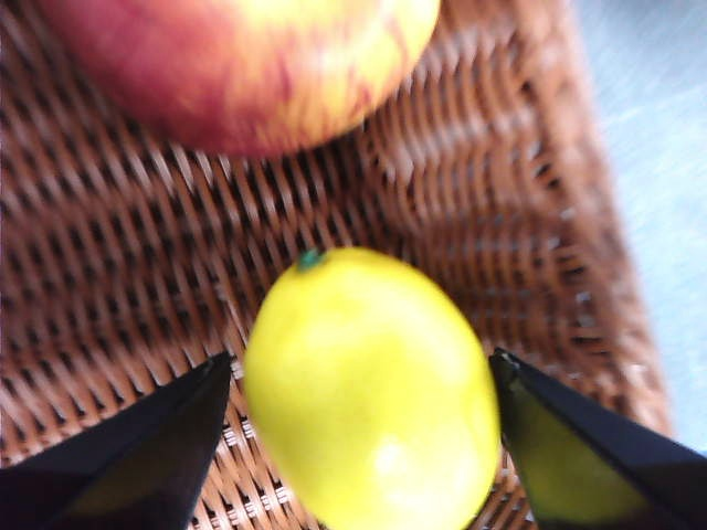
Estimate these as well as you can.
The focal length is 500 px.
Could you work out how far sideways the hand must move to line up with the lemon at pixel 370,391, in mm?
2 mm to the right
